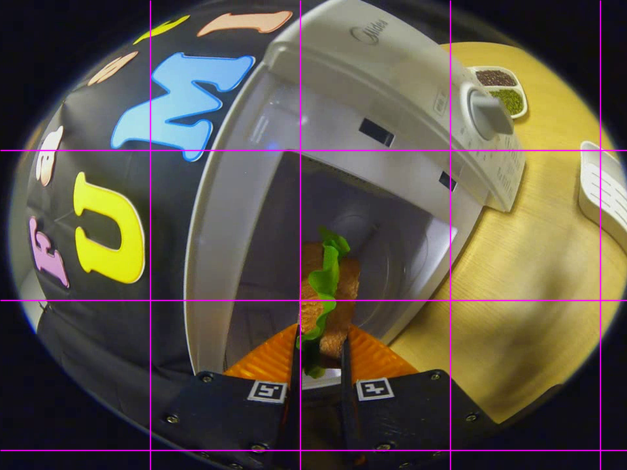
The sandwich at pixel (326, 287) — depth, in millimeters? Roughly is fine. 112 mm from the camera.
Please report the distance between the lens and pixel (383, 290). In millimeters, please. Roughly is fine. It's 228 mm away.
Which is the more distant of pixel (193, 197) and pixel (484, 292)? The farther one is pixel (193, 197).
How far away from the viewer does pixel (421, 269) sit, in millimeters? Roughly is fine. About 197 mm from the camera.
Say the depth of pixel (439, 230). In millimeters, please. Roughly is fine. 184 mm or so.
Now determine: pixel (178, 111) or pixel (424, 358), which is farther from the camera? Pixel (178, 111) lies farther out.
